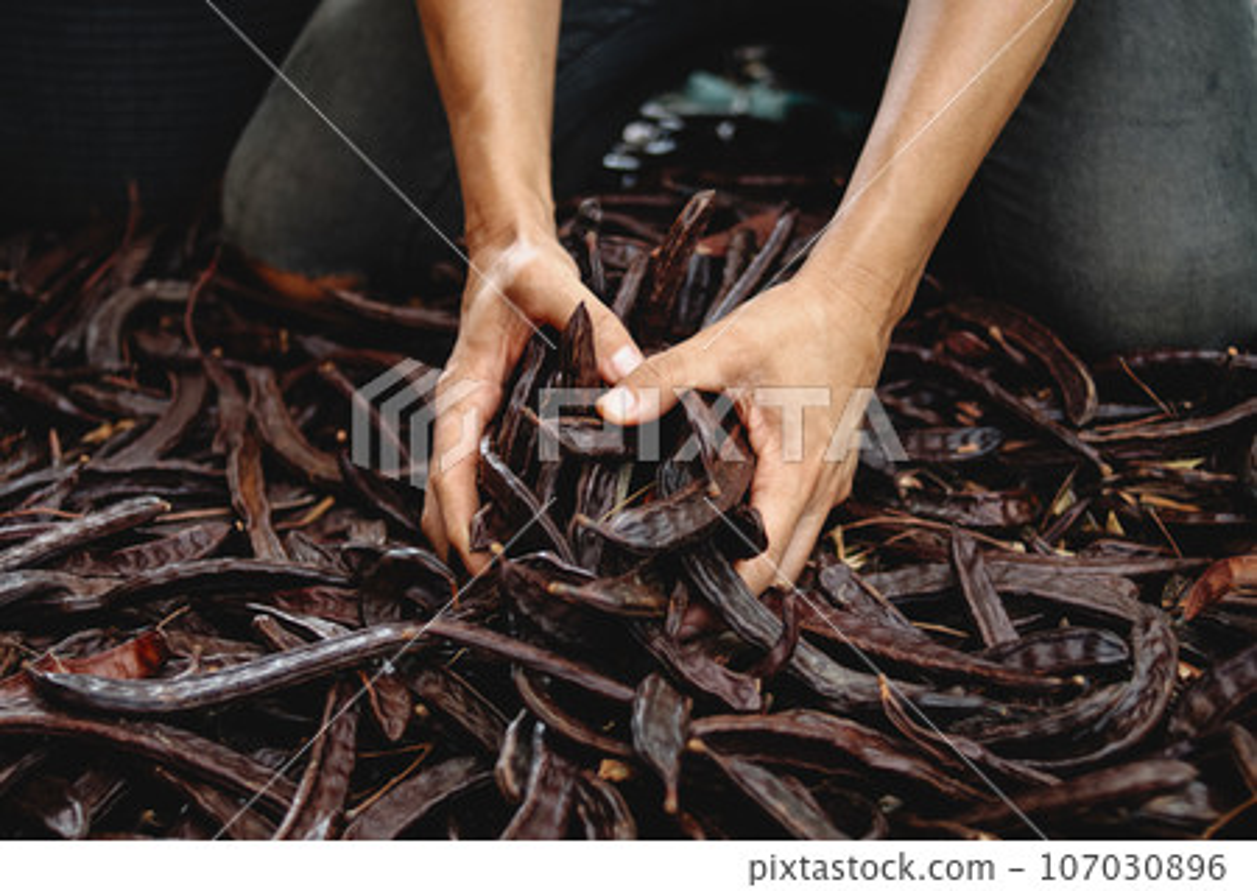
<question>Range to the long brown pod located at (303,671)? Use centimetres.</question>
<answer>around 57.3 cm</answer>
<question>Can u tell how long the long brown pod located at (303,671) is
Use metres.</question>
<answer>around 0.240 m</answer>
